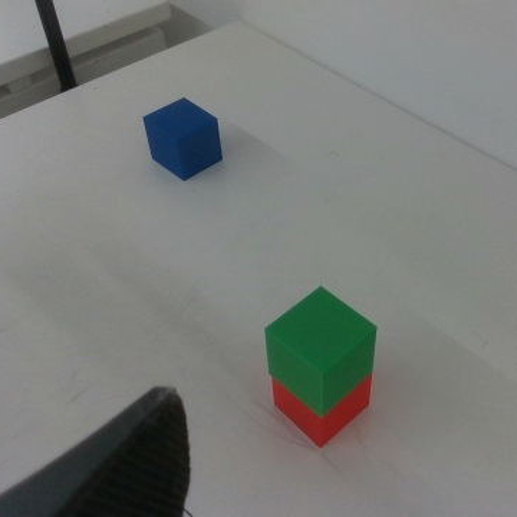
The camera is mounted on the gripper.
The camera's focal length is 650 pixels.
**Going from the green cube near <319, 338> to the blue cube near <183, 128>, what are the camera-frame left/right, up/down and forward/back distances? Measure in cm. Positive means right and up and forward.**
-13.9, 17.2, 21.0

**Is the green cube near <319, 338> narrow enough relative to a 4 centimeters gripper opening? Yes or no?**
No

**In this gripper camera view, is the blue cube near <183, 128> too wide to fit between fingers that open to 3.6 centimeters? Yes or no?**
Yes

